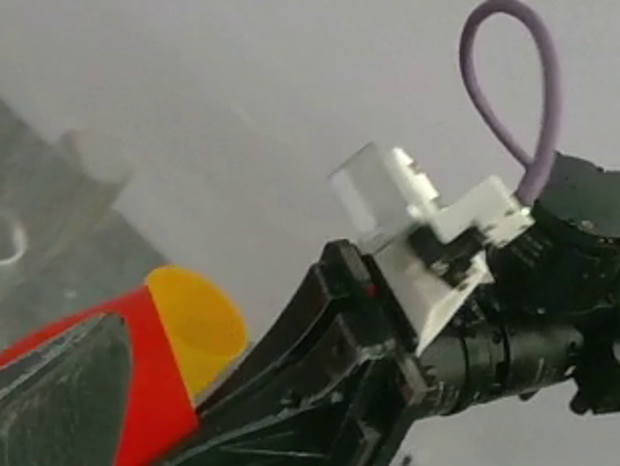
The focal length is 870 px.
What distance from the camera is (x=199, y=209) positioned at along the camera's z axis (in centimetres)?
96.0

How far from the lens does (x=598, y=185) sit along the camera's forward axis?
373 millimetres

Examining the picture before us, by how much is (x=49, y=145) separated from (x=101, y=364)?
871 mm

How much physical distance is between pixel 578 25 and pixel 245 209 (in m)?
0.393

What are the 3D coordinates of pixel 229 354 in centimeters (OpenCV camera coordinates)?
(-5.7, 8.9, 65.2)

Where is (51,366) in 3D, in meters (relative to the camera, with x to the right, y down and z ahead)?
(-0.034, 0.018, 0.120)

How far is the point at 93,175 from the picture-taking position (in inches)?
23.36

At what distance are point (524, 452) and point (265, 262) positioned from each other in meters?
0.342

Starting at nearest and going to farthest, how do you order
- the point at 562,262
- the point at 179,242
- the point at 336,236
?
the point at 562,262 → the point at 336,236 → the point at 179,242

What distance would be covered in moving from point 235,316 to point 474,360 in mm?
301

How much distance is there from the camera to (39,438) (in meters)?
0.114

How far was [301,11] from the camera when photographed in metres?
0.862

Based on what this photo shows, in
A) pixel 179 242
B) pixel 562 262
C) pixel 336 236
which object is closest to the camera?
pixel 562 262

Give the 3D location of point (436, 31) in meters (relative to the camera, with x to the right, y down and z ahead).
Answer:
(0.121, -0.192, 0.814)

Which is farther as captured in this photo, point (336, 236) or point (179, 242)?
point (179, 242)

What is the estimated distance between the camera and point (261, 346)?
0.375 meters

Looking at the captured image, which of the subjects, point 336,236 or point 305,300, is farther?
point 336,236

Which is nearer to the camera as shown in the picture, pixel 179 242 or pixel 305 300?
pixel 305 300

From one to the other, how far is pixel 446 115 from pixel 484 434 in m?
0.341

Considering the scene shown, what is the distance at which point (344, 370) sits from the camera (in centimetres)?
33.9

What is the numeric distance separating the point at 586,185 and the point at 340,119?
1.711ft

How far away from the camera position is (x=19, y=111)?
3.282 ft

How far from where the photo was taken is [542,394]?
0.871m
